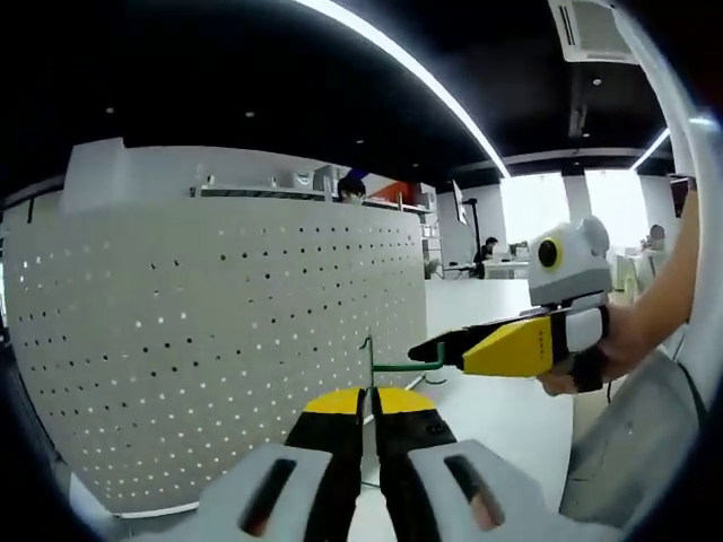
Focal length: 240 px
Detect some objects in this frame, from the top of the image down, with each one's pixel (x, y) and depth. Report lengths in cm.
white shelf: [206, 191]; 173.7 cm
white desk: [494, 269]; 312.5 cm
white desk: [514, 418]; 30.0 cm

